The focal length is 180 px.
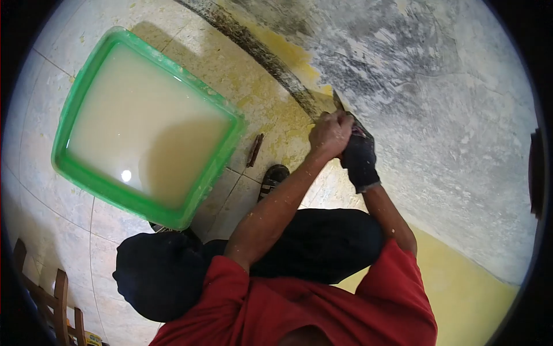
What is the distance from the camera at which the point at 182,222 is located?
0.358 meters

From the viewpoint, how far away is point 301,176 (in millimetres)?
298

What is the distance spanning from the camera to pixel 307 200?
784mm

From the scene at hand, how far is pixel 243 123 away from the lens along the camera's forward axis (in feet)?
1.169

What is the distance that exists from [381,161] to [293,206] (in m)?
0.435

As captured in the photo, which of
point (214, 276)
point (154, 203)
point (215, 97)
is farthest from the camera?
point (154, 203)

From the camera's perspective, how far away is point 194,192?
1.258ft

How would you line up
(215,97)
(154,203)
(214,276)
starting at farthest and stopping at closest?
(154,203) → (215,97) → (214,276)

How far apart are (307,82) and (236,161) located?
30.3cm

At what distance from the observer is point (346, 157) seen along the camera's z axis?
32.5 centimetres

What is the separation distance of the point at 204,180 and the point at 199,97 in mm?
183

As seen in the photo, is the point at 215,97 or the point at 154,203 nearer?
the point at 215,97

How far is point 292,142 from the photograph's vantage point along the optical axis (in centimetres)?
60.9

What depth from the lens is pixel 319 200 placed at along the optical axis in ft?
2.752

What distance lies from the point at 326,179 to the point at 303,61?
1.888 ft

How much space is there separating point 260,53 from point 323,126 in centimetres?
26.0

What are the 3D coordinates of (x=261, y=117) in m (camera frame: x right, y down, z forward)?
(-0.033, -0.166, 0.509)

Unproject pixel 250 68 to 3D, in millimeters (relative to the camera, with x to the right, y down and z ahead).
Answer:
(-63, -289, 425)

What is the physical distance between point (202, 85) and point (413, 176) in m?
0.633

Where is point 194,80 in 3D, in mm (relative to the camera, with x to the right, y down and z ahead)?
(-139, -167, 262)

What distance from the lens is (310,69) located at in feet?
1.131
